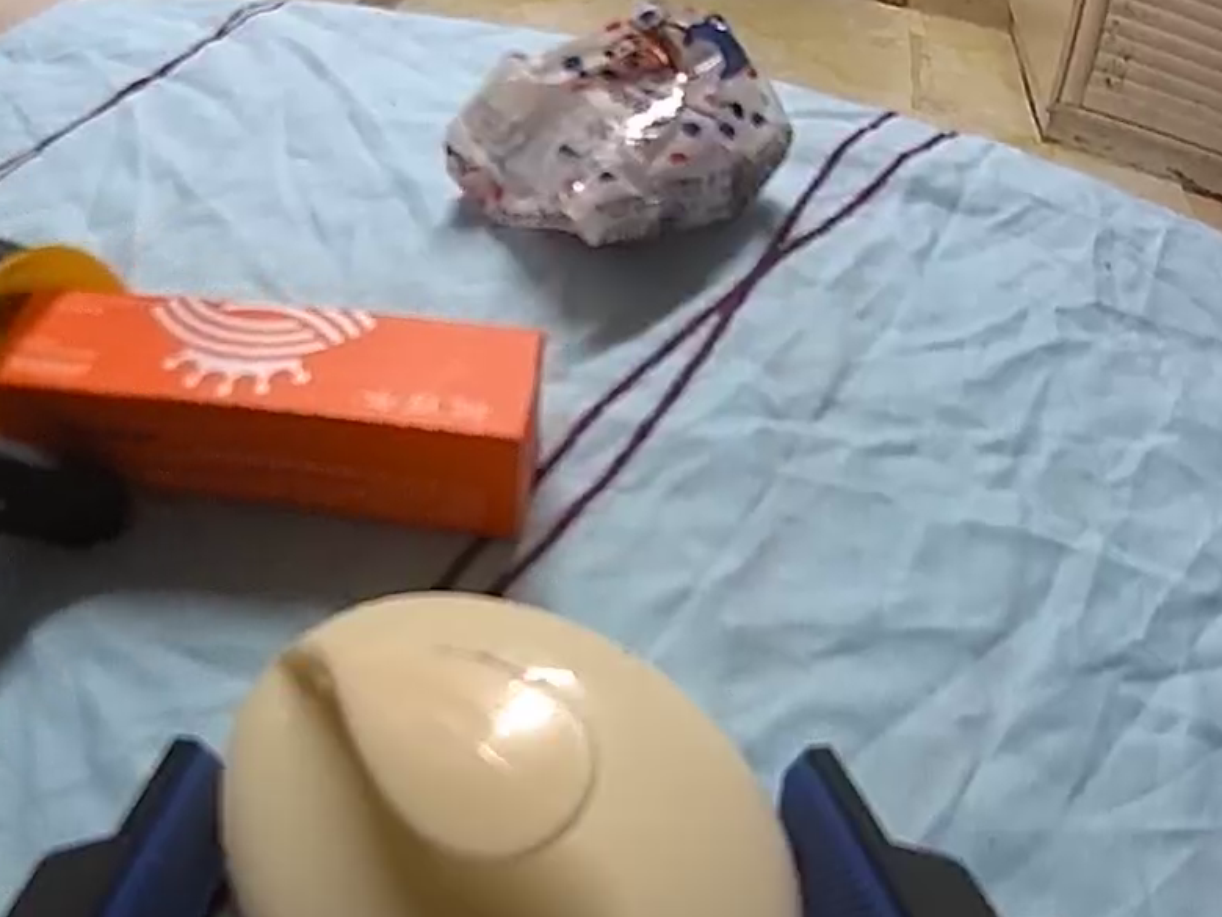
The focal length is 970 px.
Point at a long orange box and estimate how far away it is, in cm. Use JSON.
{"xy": [265, 419], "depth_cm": 14.0}
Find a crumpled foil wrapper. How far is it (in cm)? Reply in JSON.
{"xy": [618, 144], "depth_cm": 17.9}
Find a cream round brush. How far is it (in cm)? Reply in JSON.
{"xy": [500, 873], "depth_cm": 9.1}
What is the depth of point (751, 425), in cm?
16.4
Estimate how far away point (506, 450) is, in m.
0.137
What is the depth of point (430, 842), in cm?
9.1
